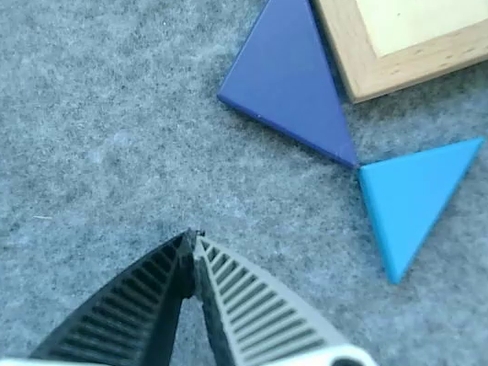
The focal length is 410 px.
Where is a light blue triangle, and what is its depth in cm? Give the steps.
Pixel: (409, 200)
Edge pixels: (363, 166), (440, 212)
Apparent size = √((440 − 363)² + (212 − 166)²) = 90 px
Real size ≈ 2.3 cm
Distance from the camera = focal length × real size ÷ apparent size = 410 × 2.3 ÷ 90 = 10.5 cm
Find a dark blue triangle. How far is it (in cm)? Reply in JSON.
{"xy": [291, 79], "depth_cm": 12.2}
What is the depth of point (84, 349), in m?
0.081
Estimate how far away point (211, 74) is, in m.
0.135
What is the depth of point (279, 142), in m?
0.130
